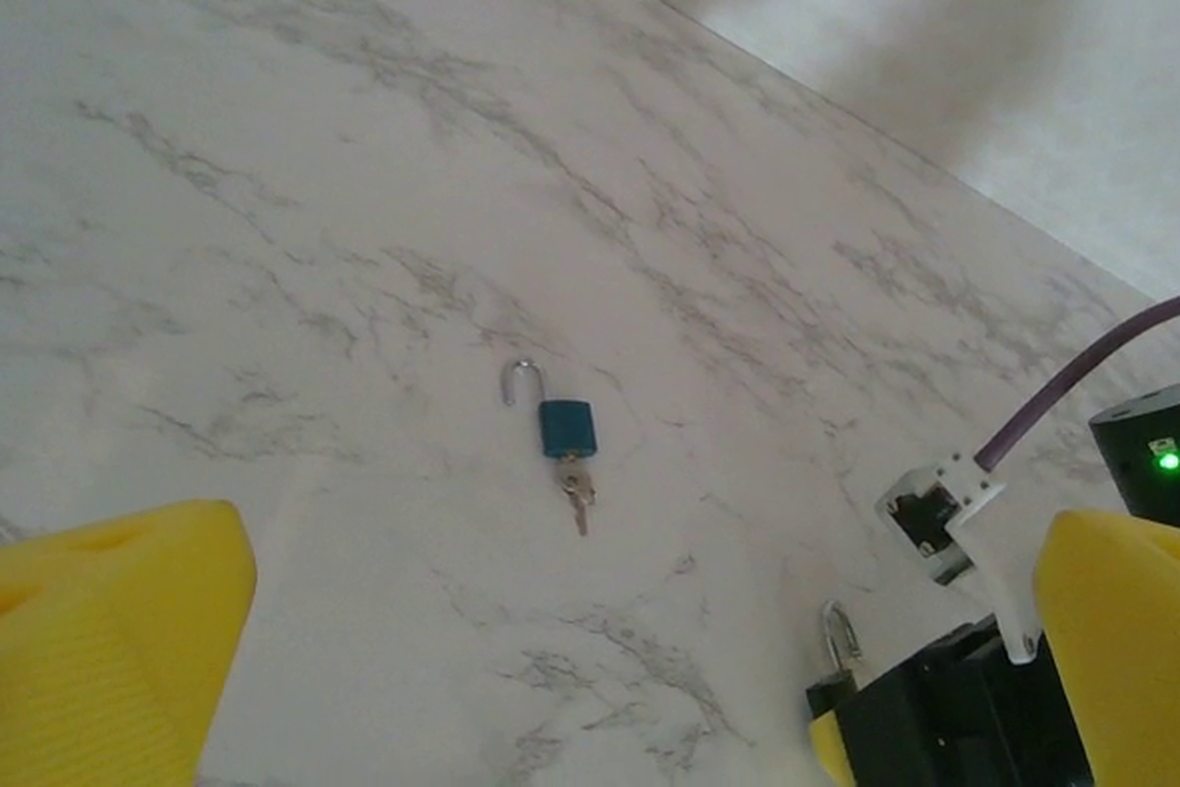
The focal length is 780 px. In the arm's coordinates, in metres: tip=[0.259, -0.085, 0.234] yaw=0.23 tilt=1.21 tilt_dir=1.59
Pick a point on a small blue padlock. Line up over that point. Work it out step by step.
Small blue padlock: at (566, 426)
Going straight down, the gripper lands at: (304, 747)
Error right in the picture ≈ 0.079 m
Error up in the picture ≈ 0.134 m
Picture right, in the arm's axes = (cos(yaw), sin(yaw)) = (cos(0.23), sin(0.23)) = (0.974, 0.228)
Picture up, in the arm's axes = (-sin(yaw), cos(yaw)) = (-0.228, 0.974)
Move = error right * picture right + error up * picture up = 0.079 * (0.974, 0.228) + 0.134 * (-0.228, 0.974) = (0.046, 0.149) m
Goal = tip + move = (0.259, -0.085) + (0.046, 0.149) = (0.305, 0.064) m
Length of the move = sqrt(0.046^2 + 0.149^2) = 0.156 m
Lined up to begin with (within 0.02 m)? 0.156 >= 0.02, so no
